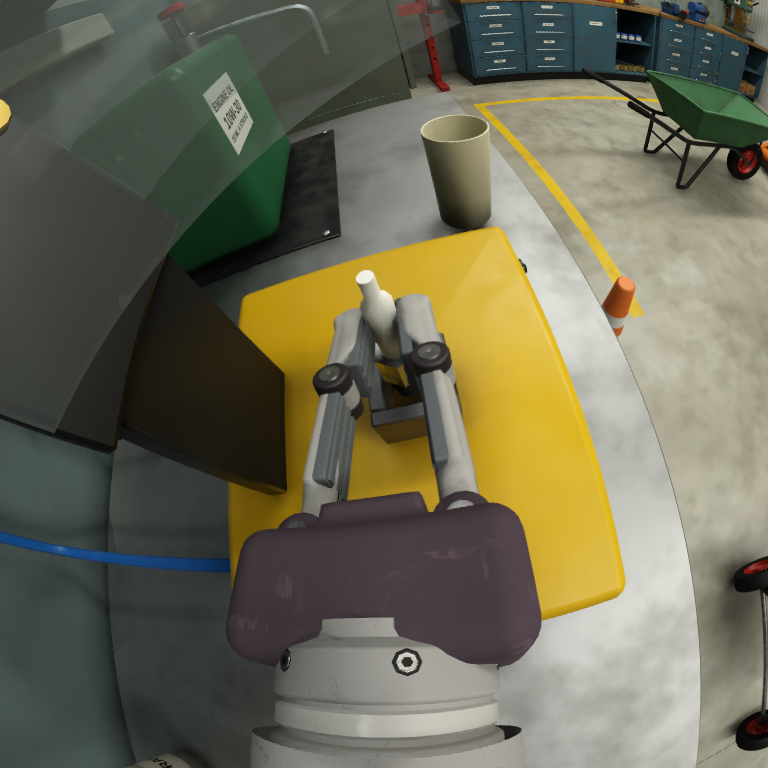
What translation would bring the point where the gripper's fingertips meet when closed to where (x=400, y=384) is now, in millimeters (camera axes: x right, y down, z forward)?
(7, 15, 32)

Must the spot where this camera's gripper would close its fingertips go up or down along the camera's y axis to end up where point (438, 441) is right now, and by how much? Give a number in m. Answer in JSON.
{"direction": "down", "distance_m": 0.028}

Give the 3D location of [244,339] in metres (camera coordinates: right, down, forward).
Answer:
(-0.076, -0.024, 0.187)

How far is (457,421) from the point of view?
8.6 centimetres

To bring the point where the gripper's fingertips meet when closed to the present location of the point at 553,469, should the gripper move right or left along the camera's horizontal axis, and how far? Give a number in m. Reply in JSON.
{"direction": "right", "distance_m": 0.085}

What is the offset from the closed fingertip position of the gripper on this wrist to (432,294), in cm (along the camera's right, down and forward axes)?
(3.1, -4.4, 10.3)

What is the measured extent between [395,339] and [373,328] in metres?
0.011

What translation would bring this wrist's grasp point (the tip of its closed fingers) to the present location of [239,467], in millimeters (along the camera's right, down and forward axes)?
(-67, 54, 27)

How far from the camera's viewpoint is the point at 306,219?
1.650 ft

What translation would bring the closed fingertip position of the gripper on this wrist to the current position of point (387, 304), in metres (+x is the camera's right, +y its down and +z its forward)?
(0.001, -0.012, -0.007)

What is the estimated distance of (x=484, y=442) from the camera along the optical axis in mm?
183

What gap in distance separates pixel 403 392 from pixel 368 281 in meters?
0.075

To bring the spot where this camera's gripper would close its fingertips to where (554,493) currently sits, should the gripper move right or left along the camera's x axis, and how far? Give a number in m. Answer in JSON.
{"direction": "right", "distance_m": 0.084}

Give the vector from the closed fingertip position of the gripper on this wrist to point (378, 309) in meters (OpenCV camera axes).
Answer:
(-0.002, -0.010, -0.008)

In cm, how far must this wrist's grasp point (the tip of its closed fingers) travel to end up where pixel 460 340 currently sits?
9.5

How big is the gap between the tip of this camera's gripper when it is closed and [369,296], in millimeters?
19

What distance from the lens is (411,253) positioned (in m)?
0.253

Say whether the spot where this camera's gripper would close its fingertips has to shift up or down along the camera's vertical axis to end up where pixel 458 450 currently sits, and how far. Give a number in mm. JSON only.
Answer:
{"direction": "down", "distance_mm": 29}

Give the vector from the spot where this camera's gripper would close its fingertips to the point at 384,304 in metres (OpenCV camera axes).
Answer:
(0.000, -0.012, -0.007)
